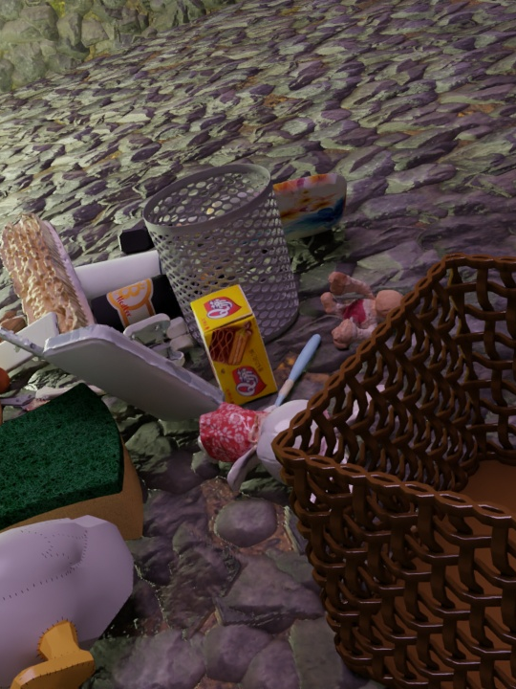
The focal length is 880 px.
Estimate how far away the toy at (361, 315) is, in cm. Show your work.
Endpoints: (328, 277), (401, 301)
Actual size ≈ 8.6 cm
Size in the image = √((401 - 328)² + (301 - 277)²) = 77 px
Depth = focal length × actual size / size in the image = 880 × 8.6 / 77 = 98.3 cm
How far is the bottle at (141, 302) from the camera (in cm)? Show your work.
Endpoints: (94, 320), (175, 293)
Actual size ≈ 11.5 cm
Size in the image = √((175 - 94)² + (320 - 293)²) = 85 px
Depth = focal length × actual size / size in the image = 880 × 11.5 / 85 = 119.1 cm
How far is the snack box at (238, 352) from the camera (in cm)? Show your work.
Endpoints: (215, 291), (253, 400)
Actual size ≈ 12.9 cm
Size in the image = √((253 - 215)² + (400 - 291)²) = 115 px
Depth = focal length × actual size / size in the image = 880 × 12.9 / 115 = 98.7 cm
